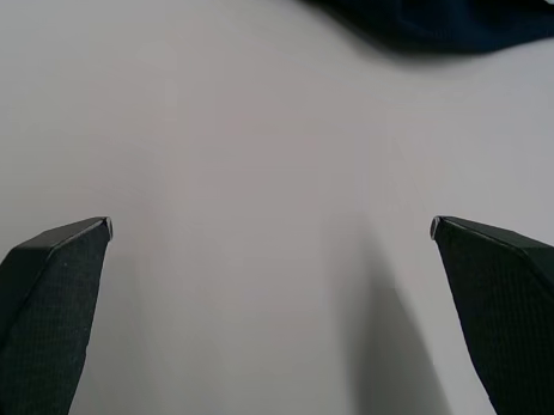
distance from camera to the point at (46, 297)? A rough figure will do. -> 7 cm.
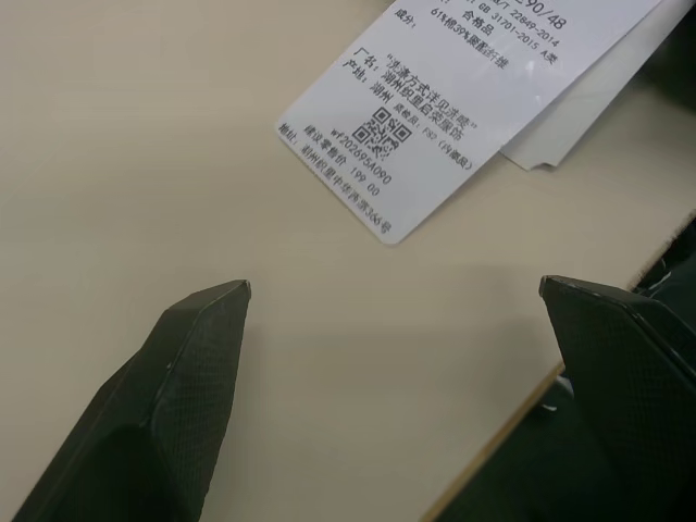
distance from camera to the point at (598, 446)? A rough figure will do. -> 7 cm.
